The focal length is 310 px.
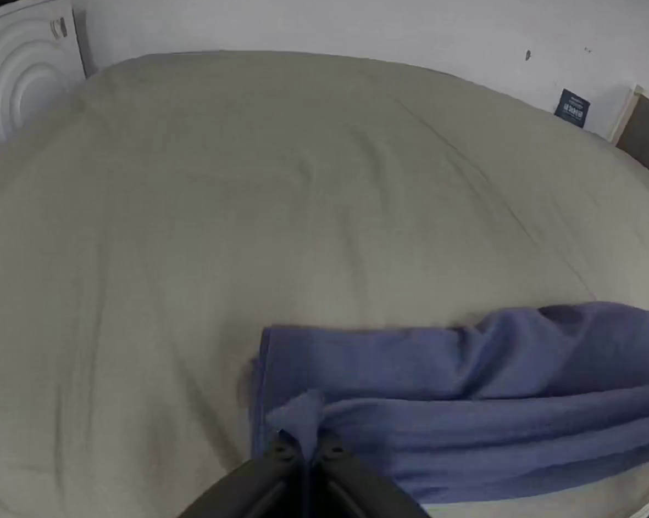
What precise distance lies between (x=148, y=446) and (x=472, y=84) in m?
1.226

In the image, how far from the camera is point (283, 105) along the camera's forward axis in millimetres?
430

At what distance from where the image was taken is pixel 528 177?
0.387 m

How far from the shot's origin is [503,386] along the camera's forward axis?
0.490ft

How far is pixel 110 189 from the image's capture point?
26.4 cm

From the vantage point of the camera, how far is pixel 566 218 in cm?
33.2

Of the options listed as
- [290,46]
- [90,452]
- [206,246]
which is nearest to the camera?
[90,452]

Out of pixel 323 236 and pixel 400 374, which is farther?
pixel 323 236

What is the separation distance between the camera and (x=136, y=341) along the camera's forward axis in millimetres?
165

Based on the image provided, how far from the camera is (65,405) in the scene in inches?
5.02

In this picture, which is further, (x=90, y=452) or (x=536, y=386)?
(x=536, y=386)

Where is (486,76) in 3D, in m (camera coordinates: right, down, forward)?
(0.593, -0.691, 0.940)

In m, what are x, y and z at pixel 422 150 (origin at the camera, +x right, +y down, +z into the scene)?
(0.123, -0.139, 0.371)

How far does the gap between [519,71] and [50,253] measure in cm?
139.7

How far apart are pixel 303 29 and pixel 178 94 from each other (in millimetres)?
641

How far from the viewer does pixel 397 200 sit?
0.933ft

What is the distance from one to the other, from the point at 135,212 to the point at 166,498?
227 mm

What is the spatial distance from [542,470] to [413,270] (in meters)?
0.165

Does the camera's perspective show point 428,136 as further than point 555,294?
Yes

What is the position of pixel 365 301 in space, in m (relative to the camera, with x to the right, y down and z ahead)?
(0.027, 0.028, 0.202)

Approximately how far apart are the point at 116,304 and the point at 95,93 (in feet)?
2.161

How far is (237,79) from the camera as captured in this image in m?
0.536

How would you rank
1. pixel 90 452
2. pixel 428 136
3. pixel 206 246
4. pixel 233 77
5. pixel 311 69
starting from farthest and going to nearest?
pixel 311 69 > pixel 233 77 > pixel 428 136 > pixel 206 246 > pixel 90 452
